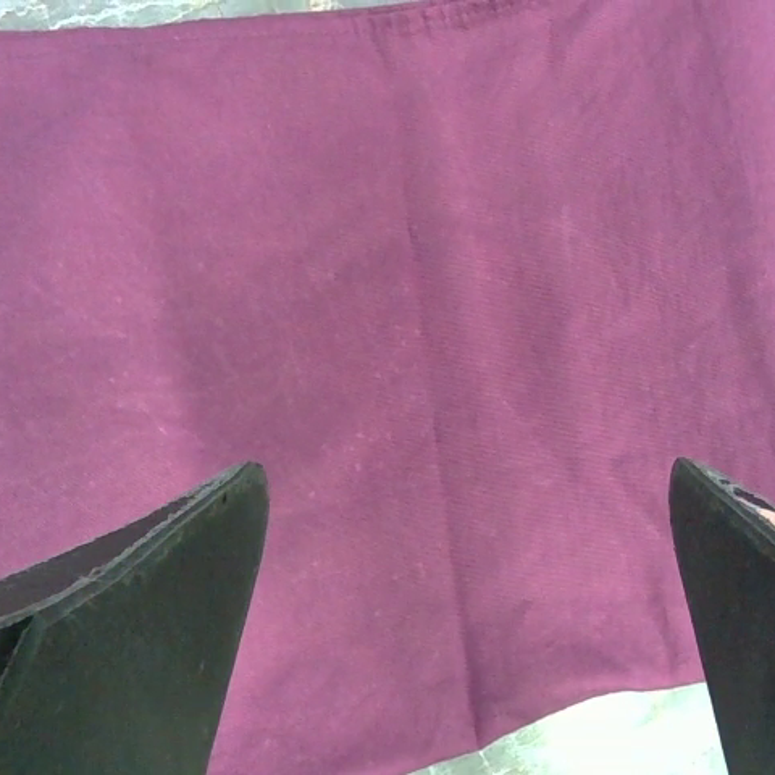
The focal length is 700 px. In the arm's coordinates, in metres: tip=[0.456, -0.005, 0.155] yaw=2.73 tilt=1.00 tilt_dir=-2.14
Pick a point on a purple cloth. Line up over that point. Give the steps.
Purple cloth: pixel (460, 254)
Going straight down, the gripper lands at: (387, 469)
Gap right in the picture: about 0.028 m
Gap up in the picture: about 0.086 m
Picture right, in the arm's axes = (cos(yaw), sin(yaw)) = (cos(2.73), sin(2.73)) = (-0.916, 0.400)
Picture up, in the arm's axes = (-sin(yaw), cos(yaw)) = (-0.400, -0.916)
Move = gap right * picture right + gap up * picture up = 0.028 * (-0.916, 0.400) + 0.086 * (-0.400, -0.916) = (-0.060, -0.068) m
Goal = tip + move = (0.456, -0.005) + (-0.060, -0.068) = (0.396, -0.073) m
Length of the move = sqrt((-0.060)^2 + (-0.068)^2) = 0.091 m
Lined up to begin with (within 0.02 m)? 0.091 >= 0.02, so no
